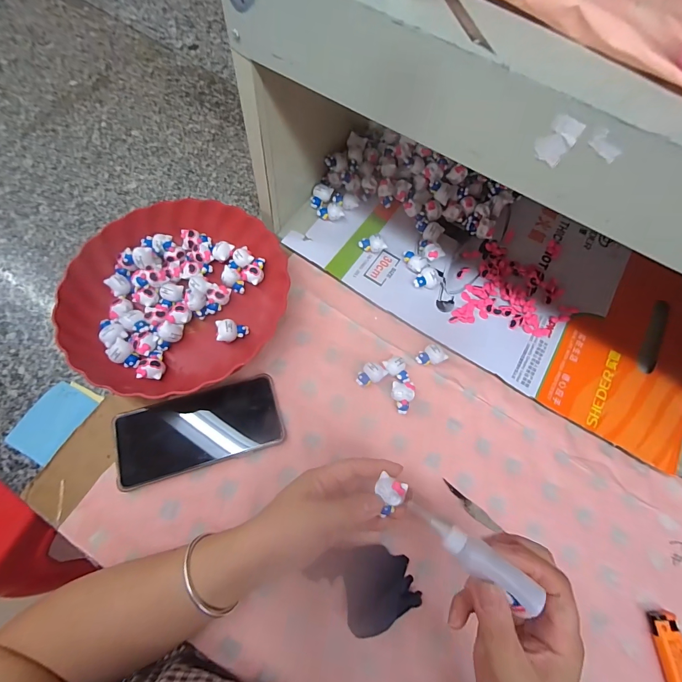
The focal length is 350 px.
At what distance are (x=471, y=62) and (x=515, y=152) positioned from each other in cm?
5.7

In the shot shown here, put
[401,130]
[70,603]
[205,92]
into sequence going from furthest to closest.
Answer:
1. [205,92]
2. [70,603]
3. [401,130]

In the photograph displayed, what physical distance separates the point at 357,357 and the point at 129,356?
25.3cm

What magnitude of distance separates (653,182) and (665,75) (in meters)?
0.05

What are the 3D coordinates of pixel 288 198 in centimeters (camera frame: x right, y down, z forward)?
(-6.5, -17.7, 43.5)

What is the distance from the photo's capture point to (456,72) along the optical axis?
0.642 ft

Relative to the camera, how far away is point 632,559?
1.172 feet

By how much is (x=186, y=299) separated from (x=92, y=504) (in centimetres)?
22.1

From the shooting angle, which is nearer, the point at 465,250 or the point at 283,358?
the point at 283,358

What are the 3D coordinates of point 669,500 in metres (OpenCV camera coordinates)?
(0.355, 0.173, 0.377)

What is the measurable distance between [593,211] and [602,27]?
0.09 m

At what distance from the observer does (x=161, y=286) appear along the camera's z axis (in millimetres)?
407

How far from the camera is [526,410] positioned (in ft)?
1.33

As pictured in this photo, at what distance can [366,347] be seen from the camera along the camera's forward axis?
422mm

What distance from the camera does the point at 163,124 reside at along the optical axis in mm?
528

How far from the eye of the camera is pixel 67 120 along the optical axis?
0.52 m

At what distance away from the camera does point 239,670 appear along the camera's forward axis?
292 mm

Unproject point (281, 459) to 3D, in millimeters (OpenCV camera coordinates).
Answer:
(-62, 124, 367)

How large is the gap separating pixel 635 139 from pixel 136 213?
47.0cm

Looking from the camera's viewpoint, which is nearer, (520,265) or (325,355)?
(325,355)

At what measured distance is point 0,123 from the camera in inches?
19.72

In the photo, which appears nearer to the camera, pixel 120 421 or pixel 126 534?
pixel 126 534

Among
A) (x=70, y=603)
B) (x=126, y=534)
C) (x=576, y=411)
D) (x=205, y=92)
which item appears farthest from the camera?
(x=205, y=92)
